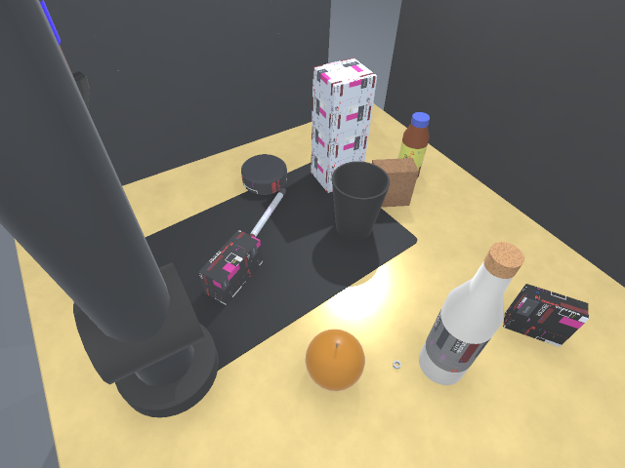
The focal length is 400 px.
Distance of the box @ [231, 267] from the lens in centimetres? Close to 56.5 centimetres.
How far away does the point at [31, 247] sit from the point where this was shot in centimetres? It's about 24.1 centimetres away.
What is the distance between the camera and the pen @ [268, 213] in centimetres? I'd say 70.1 centimetres.
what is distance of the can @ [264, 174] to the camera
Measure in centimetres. The camera is 73.3 centimetres from the can @ [264, 174].
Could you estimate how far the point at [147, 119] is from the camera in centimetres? 91.8 centimetres, roughly.
